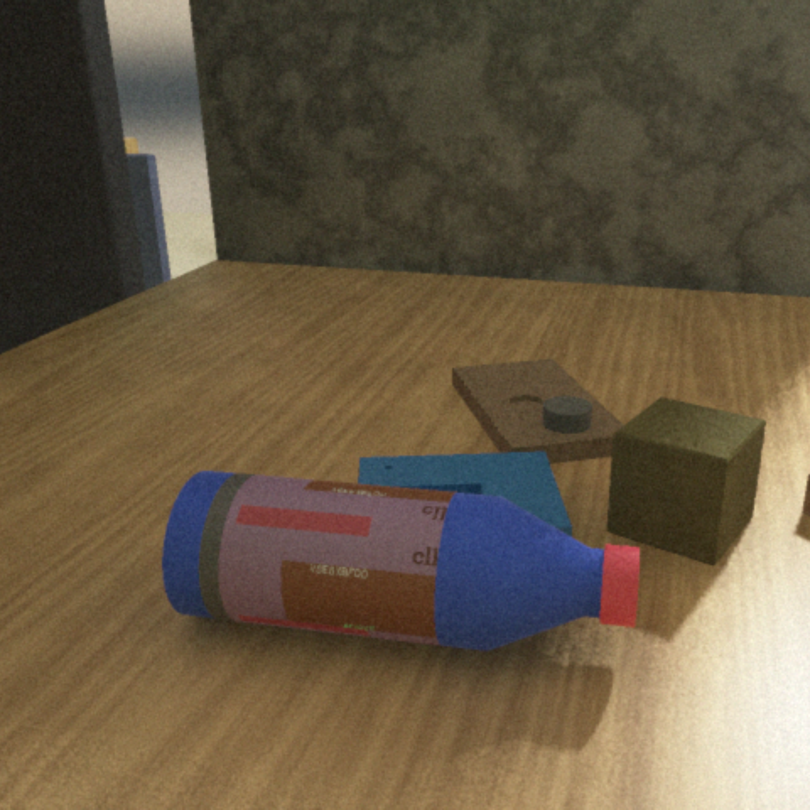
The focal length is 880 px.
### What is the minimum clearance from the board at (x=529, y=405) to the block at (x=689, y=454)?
approx. 43 millimetres

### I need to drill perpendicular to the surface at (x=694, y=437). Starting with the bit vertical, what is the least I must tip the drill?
approx. 0 deg

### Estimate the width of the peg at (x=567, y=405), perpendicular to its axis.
approx. 29 millimetres

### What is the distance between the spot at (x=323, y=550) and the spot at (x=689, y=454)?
approx. 168 millimetres

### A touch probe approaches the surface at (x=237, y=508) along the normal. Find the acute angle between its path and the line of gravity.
approx. 28 deg

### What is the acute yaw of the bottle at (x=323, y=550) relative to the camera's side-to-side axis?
approx. 14 deg

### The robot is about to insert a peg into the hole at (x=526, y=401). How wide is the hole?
approx. 22 millimetres

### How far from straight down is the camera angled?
approx. 68 deg

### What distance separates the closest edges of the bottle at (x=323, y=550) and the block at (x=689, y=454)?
approx. 63 millimetres

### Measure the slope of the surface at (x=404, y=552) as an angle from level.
approx. 49 deg

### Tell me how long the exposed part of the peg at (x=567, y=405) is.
approx. 12 millimetres

